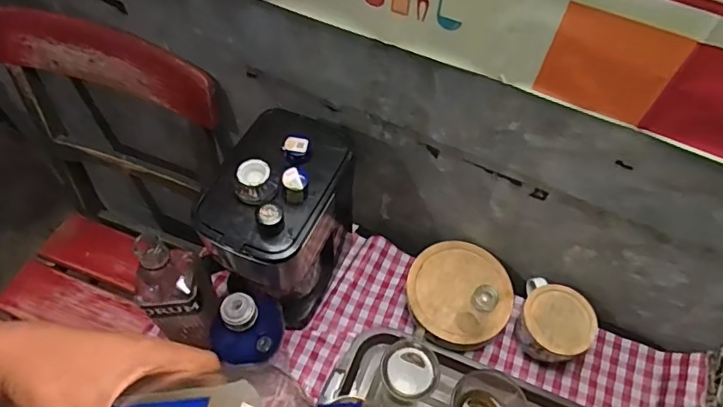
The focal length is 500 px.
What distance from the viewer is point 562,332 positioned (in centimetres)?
68.4

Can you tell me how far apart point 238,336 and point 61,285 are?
0.698 metres

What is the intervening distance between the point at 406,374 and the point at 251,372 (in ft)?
1.204

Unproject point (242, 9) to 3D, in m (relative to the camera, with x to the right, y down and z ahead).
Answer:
(-0.146, -0.238, 0.620)

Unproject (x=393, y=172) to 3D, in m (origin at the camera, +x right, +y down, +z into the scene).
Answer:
(0.047, -0.046, 0.738)

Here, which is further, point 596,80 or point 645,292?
point 645,292

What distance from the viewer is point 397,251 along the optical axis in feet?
2.674

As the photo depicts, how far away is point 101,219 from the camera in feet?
3.803

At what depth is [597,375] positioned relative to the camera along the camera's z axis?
0.731 meters

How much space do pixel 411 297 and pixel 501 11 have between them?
0.413 m

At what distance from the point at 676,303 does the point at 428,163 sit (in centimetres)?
37.3

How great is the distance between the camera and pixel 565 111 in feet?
1.721

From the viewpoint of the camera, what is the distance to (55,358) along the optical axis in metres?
0.299

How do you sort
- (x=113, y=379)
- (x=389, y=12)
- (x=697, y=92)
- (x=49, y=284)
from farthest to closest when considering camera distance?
(x=49, y=284) → (x=389, y=12) → (x=697, y=92) → (x=113, y=379)

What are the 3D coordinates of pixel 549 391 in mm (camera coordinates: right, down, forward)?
(267, 267, 717)

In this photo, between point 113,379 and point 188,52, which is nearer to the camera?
point 113,379

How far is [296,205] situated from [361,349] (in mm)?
268

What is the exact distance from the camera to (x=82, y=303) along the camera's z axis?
3.321 ft

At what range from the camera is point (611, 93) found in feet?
1.566

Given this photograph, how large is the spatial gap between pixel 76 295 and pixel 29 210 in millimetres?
682

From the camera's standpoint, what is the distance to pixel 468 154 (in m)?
0.631

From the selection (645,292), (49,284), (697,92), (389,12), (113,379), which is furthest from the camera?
(49,284)

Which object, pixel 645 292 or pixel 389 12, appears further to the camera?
pixel 645 292
